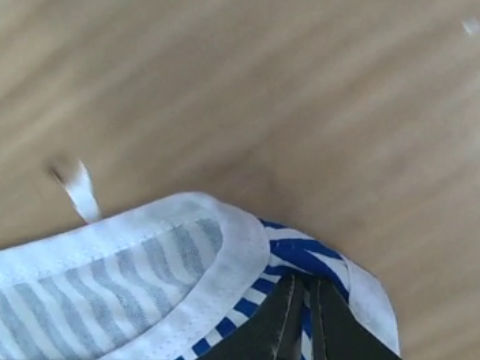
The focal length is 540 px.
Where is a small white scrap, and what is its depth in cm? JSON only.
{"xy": [72, 175], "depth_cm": 15.6}
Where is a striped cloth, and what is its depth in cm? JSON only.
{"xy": [154, 282], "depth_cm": 15.7}
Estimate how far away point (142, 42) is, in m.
0.145
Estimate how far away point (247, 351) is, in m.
0.092
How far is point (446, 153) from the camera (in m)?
0.141
